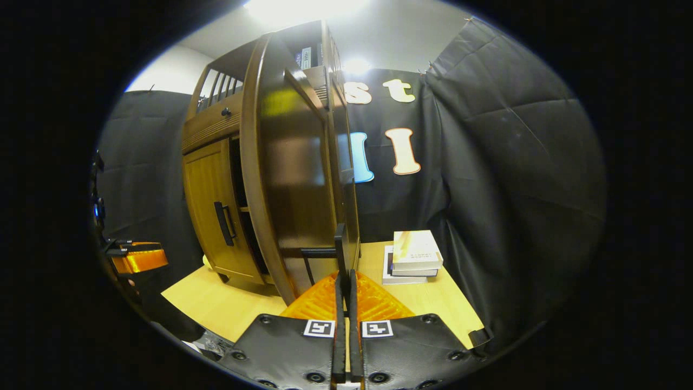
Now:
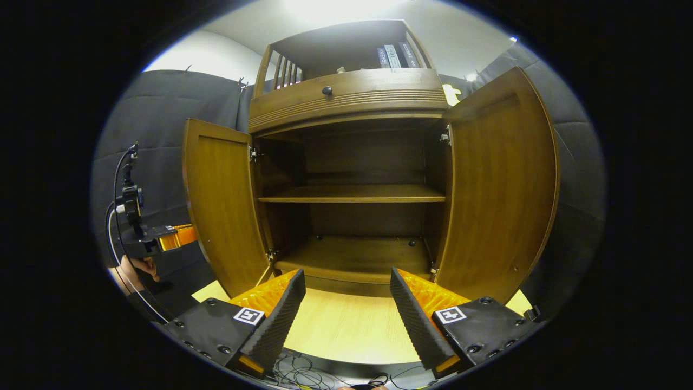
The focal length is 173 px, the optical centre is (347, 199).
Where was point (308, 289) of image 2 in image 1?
hidden
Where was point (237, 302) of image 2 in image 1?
on the gripper
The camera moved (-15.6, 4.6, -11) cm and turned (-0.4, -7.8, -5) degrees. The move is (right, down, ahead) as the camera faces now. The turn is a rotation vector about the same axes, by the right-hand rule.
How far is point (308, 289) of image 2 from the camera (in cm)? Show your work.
In image 1: hidden, so can't triangulate
Depth by eye ≈ 55.7 cm
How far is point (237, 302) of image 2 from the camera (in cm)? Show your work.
In image 1: it moves with the camera, so can't triangulate
Depth by eye ≈ 7.7 cm
